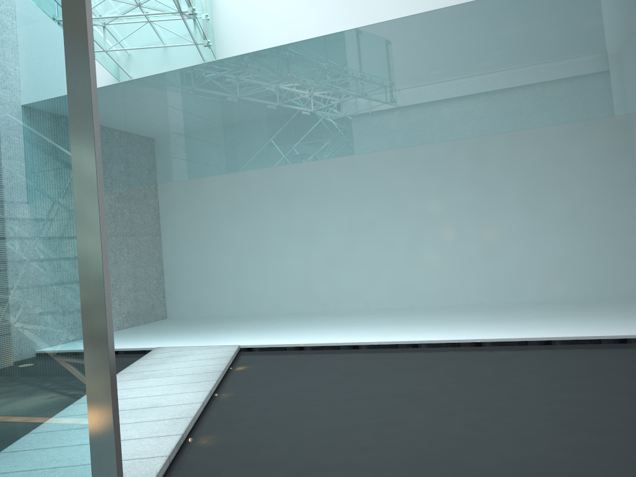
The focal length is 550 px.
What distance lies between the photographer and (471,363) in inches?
147

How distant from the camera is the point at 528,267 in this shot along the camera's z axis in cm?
630

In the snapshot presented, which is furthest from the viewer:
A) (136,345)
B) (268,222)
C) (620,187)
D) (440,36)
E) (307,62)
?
(268,222)

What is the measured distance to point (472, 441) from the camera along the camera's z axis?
2.31 m

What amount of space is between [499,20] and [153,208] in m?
5.45

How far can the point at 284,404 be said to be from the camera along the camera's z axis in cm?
314

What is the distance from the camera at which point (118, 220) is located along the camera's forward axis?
725cm

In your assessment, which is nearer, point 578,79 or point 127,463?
point 127,463

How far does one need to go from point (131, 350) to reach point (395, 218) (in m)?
3.40

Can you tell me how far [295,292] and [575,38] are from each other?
4.53 meters

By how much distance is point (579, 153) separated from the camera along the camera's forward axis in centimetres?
615

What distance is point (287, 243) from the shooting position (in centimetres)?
735

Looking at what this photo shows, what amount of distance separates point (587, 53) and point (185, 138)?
3.49 m

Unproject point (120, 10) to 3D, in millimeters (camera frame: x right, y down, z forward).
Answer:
(-1663, -1758, 4641)

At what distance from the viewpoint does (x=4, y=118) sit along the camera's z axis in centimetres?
189

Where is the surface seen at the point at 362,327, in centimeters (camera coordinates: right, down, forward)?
(44, 106, 541)

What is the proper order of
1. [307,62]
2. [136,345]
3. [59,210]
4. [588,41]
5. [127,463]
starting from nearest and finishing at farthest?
[59,210]
[127,463]
[588,41]
[307,62]
[136,345]

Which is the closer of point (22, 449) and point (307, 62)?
point (22, 449)

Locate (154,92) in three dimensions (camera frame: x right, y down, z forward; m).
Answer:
(-1.60, -1.24, 5.39)

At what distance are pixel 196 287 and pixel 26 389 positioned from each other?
6.07 meters

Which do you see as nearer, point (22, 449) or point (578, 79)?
point (22, 449)

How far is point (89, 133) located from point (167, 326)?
18.5 feet

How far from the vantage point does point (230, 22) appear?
5107 mm
